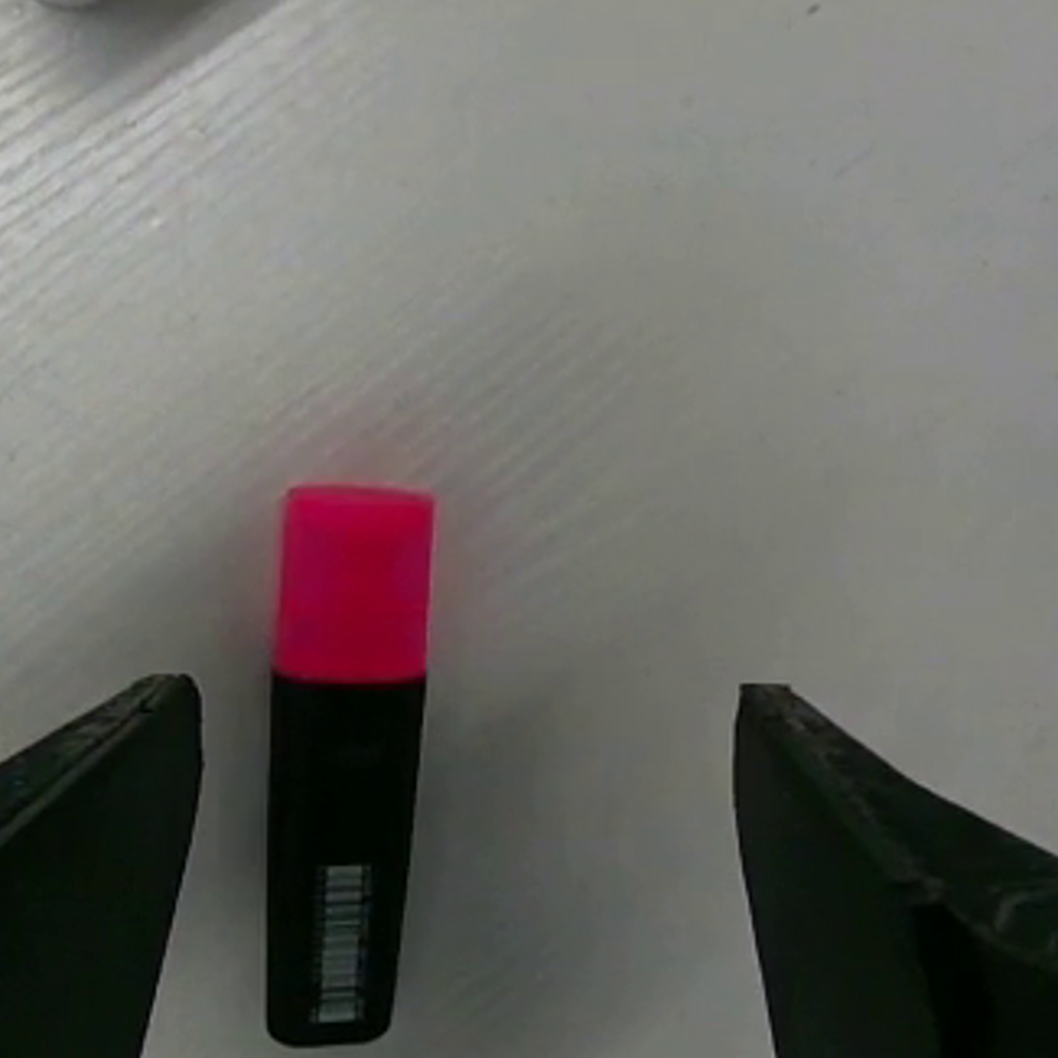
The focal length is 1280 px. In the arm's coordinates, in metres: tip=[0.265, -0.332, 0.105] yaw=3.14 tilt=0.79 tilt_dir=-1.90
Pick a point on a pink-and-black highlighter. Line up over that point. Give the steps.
Pink-and-black highlighter: pixel (353, 594)
Going straight down, the gripper lands at: (346, 604)
Error right in the image ≈ 0.002 m
Error up in the image ≈ 0.002 m
Image right, in the arm's axes = (cos(yaw), sin(yaw)) = (cos(3.14), sin(3.14)) = (-1.000, 0.002)
Image up, in the arm's axes = (-sin(yaw), cos(yaw)) = (-0.002, -1.000)
Move = error right * image right + error up * image up = 0.002 * (-1.000, 0.002) + 0.002 * (-0.002, -1.000) = (-0.002, -0.002) m
New position = tip + move = (0.265, -0.332) + (-0.002, -0.002) = (0.263, -0.334) m
Distance to move = sqrt((-0.002)^2 + (-0.002)^2) = 0.003 m
Lined up already (within 0.02 m)? 0.003 < 0.02, so yes
